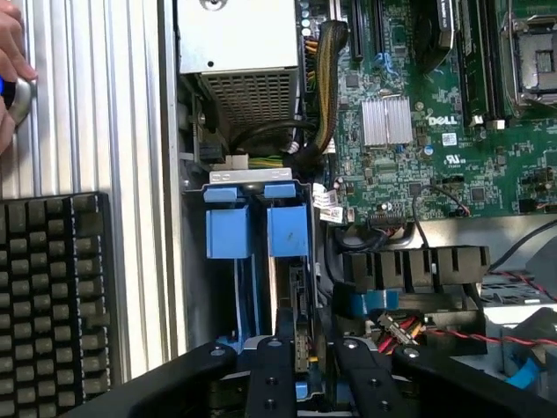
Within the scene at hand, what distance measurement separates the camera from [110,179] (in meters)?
0.354

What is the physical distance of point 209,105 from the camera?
0.717 ft

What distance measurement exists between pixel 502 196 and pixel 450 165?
0.057 metres

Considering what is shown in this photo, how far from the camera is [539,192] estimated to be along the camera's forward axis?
0.321 meters

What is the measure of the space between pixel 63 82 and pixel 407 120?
1.150 ft

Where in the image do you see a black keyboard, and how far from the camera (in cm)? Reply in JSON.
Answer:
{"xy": [50, 297], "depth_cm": 31.3}

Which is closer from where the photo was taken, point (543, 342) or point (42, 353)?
point (543, 342)

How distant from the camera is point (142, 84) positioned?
1.181ft

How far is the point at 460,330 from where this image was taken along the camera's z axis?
9.29 inches

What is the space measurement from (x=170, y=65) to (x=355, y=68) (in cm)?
20.9

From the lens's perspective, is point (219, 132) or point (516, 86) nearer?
point (219, 132)

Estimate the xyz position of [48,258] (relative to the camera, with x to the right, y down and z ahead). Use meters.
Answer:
(-0.212, 0.045, 0.316)

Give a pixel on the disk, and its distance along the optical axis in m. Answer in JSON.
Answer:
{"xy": [298, 291], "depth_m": 0.189}

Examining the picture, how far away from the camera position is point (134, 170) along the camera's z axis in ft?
1.165

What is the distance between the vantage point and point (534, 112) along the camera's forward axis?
12.84 inches

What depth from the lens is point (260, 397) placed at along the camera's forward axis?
0.254ft

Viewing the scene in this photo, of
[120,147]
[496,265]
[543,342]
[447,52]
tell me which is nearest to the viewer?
[543,342]

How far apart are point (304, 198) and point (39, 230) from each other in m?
0.270

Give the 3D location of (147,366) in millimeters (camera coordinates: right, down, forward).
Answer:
(-132, 158, 344)
